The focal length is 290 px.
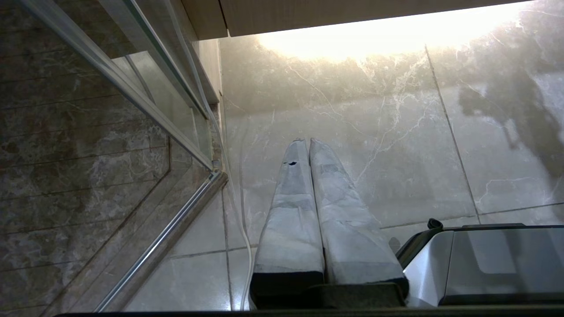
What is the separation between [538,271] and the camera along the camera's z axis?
1.248ft

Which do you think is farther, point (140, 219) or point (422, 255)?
point (140, 219)

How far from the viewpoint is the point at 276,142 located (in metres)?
0.686

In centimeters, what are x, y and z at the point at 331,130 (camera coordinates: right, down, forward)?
(12.7, -8.4, 69.4)

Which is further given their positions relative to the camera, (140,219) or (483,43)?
(483,43)

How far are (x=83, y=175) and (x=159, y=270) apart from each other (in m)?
0.266

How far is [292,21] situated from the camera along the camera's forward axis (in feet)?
1.646

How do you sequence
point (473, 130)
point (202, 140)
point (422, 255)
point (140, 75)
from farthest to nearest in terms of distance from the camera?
point (473, 130), point (202, 140), point (422, 255), point (140, 75)

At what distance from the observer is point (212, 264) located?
590mm

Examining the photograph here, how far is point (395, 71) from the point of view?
2.410 feet

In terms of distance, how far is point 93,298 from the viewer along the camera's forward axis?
1.798 ft

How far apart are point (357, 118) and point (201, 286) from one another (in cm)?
51.8

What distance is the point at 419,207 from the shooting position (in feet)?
2.102

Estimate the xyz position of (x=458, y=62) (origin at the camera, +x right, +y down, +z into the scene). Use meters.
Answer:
(0.469, -0.270, 0.739)

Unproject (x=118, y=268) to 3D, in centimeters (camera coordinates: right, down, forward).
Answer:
(-31.5, 20.3, 56.0)

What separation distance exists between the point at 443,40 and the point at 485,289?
0.653 metres

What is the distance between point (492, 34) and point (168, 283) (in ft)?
3.332

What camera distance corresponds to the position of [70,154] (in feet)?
2.072

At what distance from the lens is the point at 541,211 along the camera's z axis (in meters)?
0.632

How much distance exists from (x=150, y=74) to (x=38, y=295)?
510 millimetres

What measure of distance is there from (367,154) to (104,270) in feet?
2.004

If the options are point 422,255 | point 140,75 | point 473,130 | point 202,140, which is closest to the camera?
point 140,75

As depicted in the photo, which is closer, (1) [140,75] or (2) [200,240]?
(1) [140,75]
